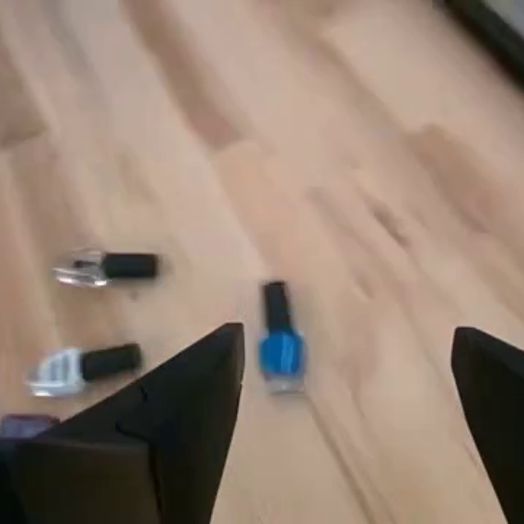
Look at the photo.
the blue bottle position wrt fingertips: Left 2 centimetres, down 8 centimetres, forward 13 centimetres.
